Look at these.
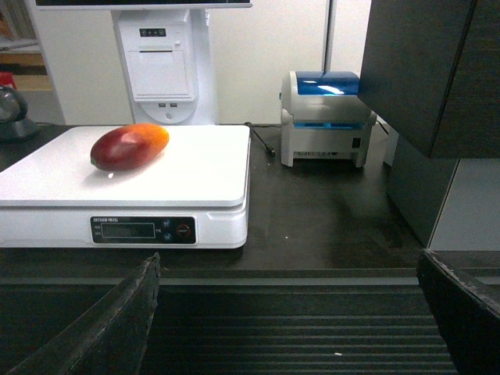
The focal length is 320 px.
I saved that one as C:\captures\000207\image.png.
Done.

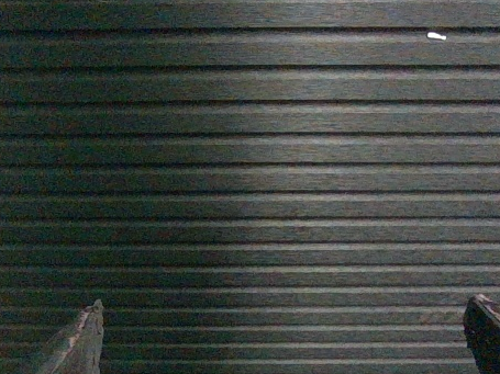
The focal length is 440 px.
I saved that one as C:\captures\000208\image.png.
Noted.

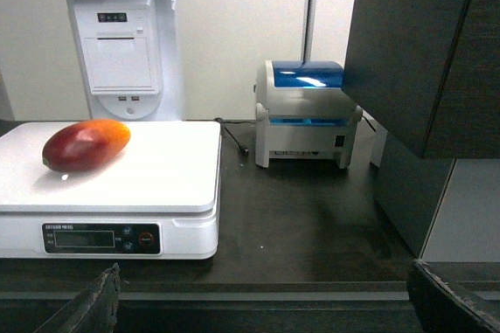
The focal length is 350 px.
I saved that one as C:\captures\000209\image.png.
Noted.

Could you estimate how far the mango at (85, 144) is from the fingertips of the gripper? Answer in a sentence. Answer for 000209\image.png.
The mango at (85, 144) is located 37.5 centimeters from the end effector's fingertips.
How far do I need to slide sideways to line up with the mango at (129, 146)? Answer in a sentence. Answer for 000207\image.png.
The left-right offset of the mango at (129, 146) with respect to the end effector is 18.2 centimeters to the left.
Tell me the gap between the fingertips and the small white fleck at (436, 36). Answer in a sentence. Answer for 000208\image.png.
The distance separating the small white fleck at (436, 36) from the fingertips is 25.0 centimeters.
